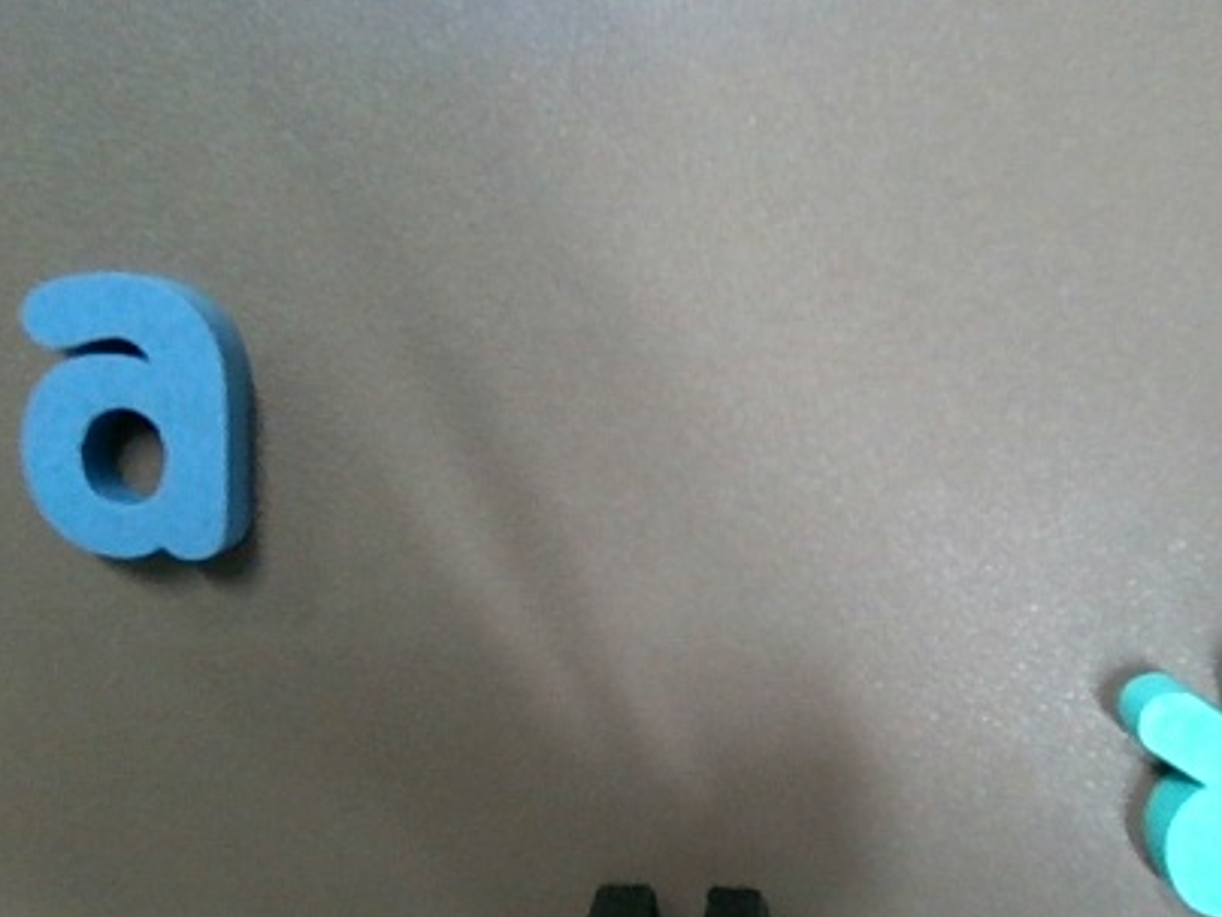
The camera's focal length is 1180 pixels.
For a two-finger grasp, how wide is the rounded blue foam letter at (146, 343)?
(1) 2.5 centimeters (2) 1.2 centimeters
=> 1
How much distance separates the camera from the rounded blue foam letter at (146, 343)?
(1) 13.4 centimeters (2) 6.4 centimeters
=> 1
